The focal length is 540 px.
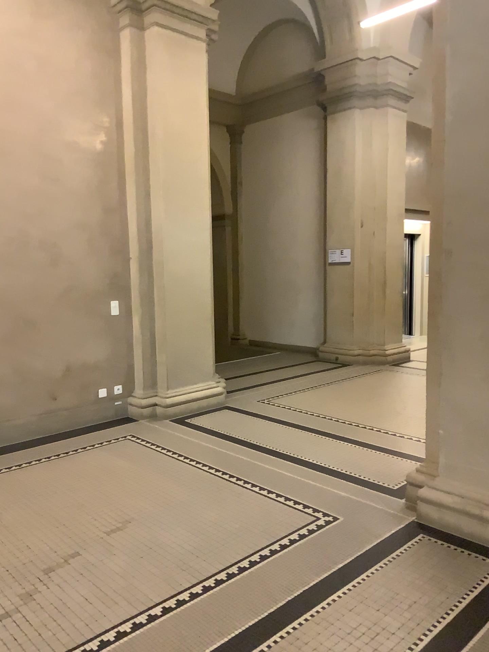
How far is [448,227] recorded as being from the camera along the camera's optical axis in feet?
10.2

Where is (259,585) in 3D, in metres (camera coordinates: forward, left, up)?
(2.65, -0.08, -1.31)

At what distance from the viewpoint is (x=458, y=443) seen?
3.14 meters

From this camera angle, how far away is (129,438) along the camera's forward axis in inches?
192

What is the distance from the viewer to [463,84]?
3006 mm

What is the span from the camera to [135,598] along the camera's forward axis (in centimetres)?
255

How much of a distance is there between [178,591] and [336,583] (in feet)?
2.53

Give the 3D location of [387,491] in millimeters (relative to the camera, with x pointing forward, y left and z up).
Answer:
(3676, -977, -1175)

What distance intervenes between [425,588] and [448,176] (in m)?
2.19

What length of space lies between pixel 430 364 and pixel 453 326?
0.28 m

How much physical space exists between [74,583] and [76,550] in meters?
0.32

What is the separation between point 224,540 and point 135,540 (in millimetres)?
509

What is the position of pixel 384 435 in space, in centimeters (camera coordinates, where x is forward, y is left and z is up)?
(483, -126, -104)

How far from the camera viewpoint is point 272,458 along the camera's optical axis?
14.3ft

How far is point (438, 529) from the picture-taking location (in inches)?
125

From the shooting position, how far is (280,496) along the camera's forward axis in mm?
3641

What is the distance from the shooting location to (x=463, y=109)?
301 centimetres
